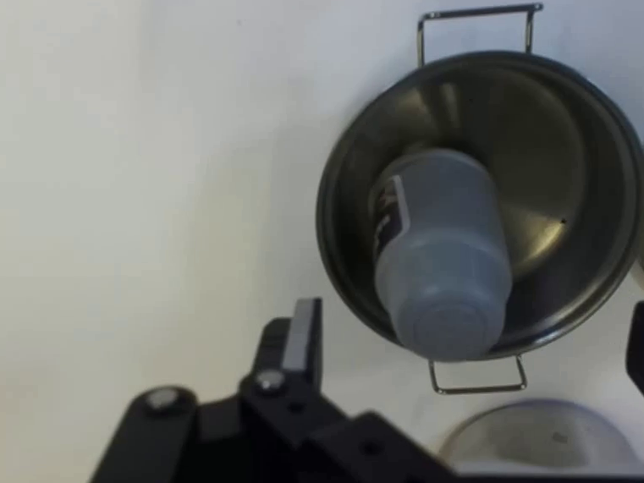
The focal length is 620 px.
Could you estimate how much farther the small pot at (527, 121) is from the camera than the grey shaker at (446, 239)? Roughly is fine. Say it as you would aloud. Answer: three centimetres
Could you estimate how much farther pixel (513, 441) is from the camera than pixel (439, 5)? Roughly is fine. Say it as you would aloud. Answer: four centimetres
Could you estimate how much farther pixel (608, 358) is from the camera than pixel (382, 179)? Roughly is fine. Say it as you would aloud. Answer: four centimetres
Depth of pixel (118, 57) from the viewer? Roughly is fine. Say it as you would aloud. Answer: twenty-two centimetres
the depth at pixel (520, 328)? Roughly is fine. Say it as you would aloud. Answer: twenty-one centimetres
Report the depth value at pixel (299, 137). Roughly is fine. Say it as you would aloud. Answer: twenty-two centimetres
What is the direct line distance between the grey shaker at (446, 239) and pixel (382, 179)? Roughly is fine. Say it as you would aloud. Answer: four centimetres
